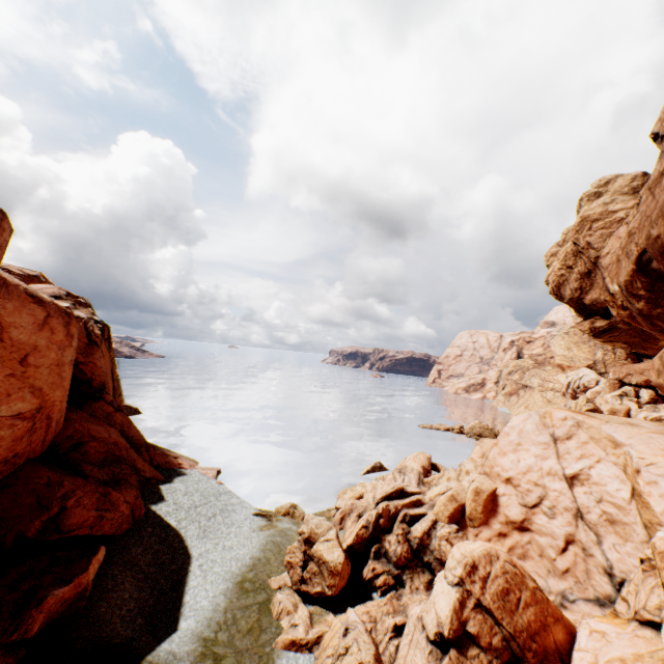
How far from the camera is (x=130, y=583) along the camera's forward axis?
46.2 feet

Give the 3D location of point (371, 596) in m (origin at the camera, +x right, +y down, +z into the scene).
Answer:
(1.94, 12.81, 16.11)

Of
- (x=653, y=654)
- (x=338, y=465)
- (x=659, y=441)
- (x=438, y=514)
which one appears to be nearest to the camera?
(x=653, y=654)

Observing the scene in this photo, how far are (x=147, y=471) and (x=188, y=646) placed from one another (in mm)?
14163

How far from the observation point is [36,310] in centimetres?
1841

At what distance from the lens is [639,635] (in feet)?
31.7

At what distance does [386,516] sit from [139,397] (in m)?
57.8

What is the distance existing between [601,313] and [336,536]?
4083 centimetres

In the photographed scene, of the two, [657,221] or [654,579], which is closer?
[657,221]

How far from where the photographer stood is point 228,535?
1975 centimetres

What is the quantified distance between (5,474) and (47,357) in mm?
6069

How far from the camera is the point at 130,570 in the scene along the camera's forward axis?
14.9 m

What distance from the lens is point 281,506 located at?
81.9 feet

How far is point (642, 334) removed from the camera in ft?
121

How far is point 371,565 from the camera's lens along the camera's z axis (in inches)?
659

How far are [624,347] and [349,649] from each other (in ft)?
163

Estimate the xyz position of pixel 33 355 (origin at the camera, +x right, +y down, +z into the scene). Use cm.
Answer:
(-1593, 125, 1773)

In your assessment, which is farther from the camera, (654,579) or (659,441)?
(659,441)

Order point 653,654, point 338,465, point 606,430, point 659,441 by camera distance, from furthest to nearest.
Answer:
point 338,465, point 606,430, point 659,441, point 653,654

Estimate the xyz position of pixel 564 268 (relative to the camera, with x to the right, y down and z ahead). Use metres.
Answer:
(29.75, -8.15, 42.41)

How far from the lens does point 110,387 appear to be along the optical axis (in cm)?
3222

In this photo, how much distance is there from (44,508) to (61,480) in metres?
1.60

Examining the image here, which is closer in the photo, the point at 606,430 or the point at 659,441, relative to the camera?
the point at 659,441
